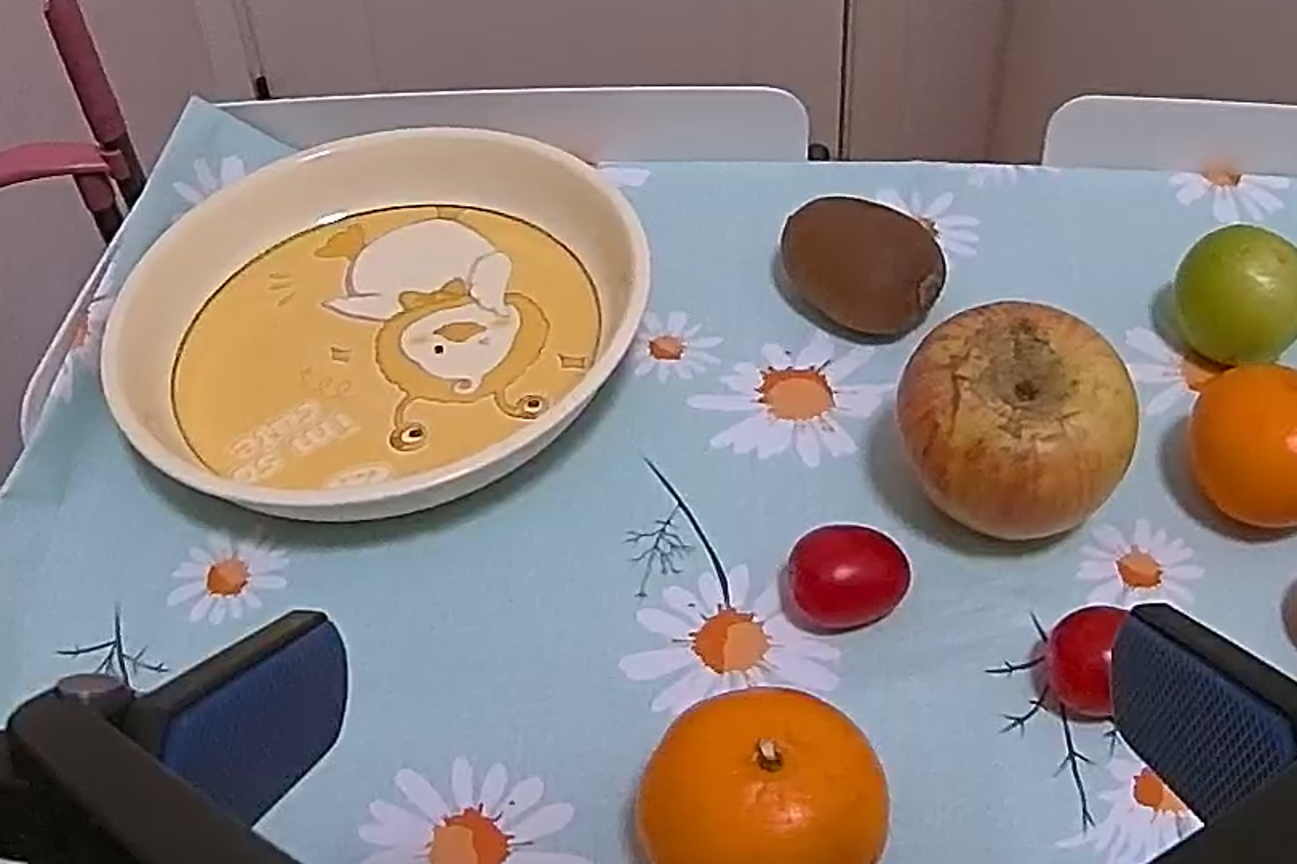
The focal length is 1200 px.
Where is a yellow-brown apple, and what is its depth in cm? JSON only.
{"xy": [1014, 405], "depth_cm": 33.8}
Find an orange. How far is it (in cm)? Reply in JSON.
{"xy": [765, 789], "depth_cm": 25.8}
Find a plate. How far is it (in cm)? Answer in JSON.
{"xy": [375, 319], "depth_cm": 43.9}
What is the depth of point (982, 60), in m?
1.447
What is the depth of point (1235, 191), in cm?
49.9
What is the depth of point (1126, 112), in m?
0.493
